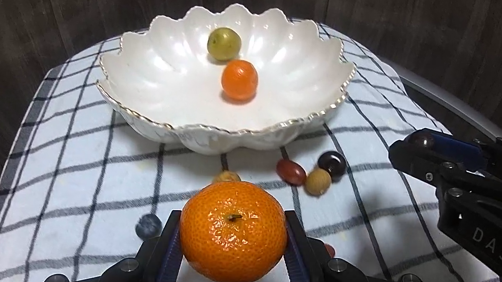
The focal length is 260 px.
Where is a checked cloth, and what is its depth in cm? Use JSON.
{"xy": [80, 177], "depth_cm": 22.8}
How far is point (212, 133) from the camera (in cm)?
17.6
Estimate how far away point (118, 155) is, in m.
0.248
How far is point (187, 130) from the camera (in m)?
0.177
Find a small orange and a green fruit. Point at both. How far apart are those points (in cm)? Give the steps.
Small orange: pixel (231, 226), depth ≈ 9.1 cm
Green fruit: pixel (225, 43), depth ≈ 32.3 cm
Offset in the image plane ≈ 17.2 cm
Depth offset = 32.3 - 9.1 = 23.2 cm
Distance = √(offset in the image plane² + depth offset²) = √(17.2² + 23.2²) = 28.9 cm
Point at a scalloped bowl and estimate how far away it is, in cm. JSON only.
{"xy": [162, 81], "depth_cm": 32.2}
